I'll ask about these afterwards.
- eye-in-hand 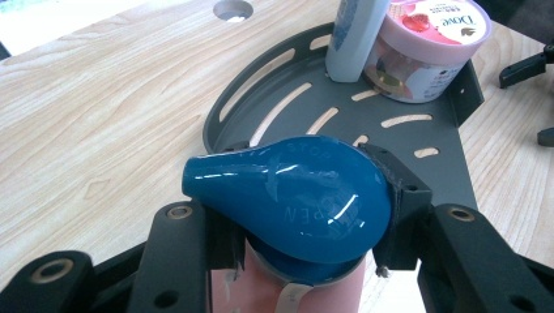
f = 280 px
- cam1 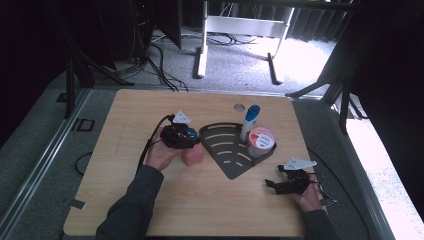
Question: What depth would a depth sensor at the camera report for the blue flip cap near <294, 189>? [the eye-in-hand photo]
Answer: 7.3 cm.

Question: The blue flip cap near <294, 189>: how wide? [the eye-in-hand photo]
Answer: Best guess: 4.6 cm.

